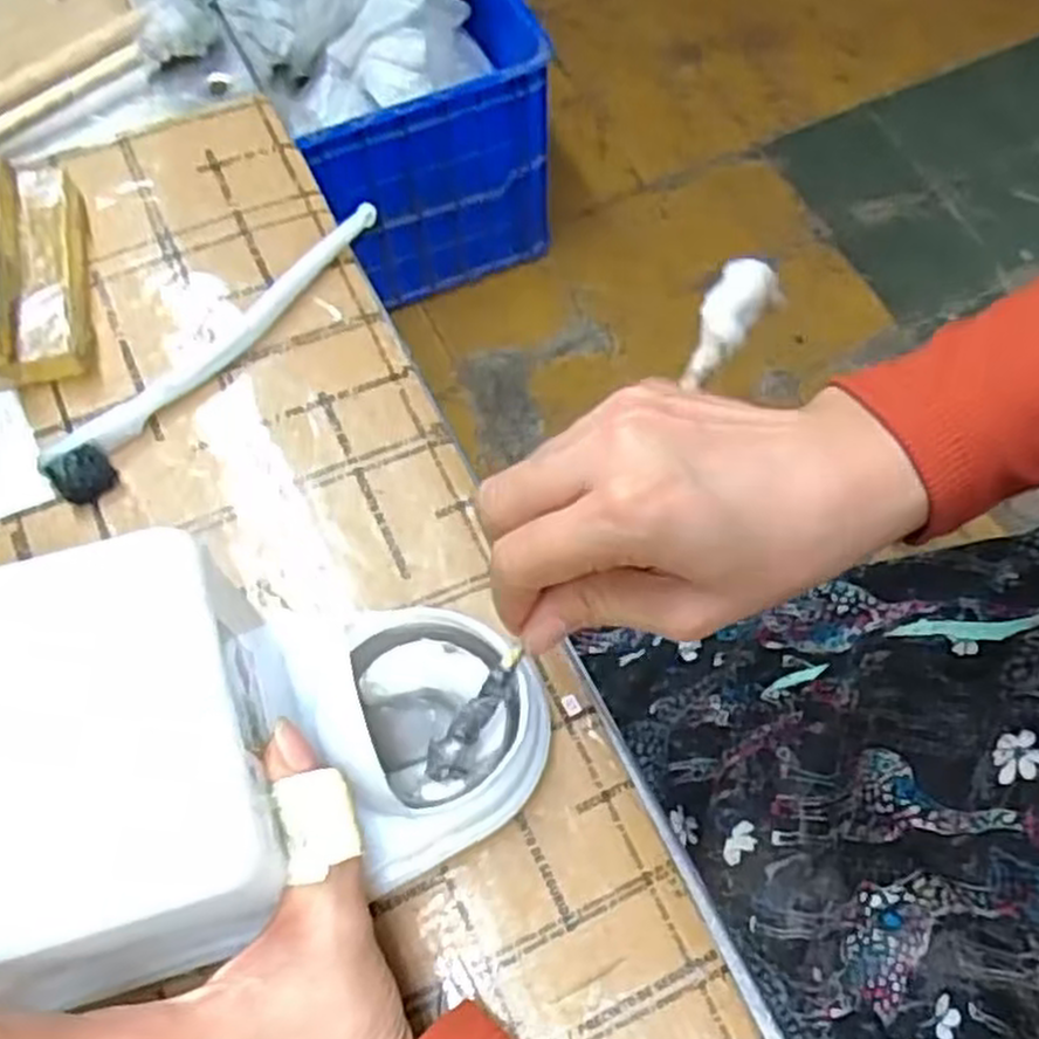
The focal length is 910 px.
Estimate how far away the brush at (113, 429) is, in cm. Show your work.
Edges: (45, 479), (377, 222)
True size parallel to the image plane ≈ 16.8 cm
Apparent size = sqrt((377 - 45)^2 + (479 - 222)^2) = 420 px
Depth = focal length * true size / apparent size = 910 * 16.8 / 420 = 36.4 cm
